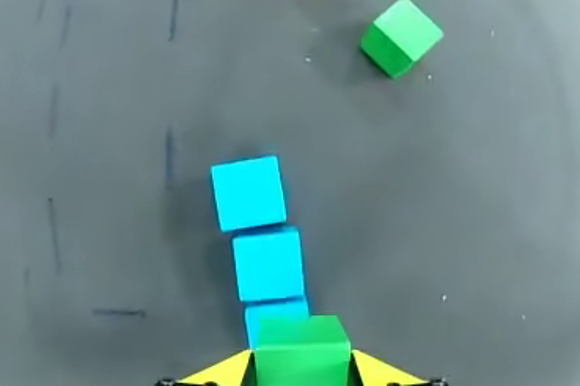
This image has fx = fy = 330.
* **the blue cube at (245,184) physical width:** 0.029 m.
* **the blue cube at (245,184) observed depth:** 0.144 m.
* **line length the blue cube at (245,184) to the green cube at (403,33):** 0.111 m.
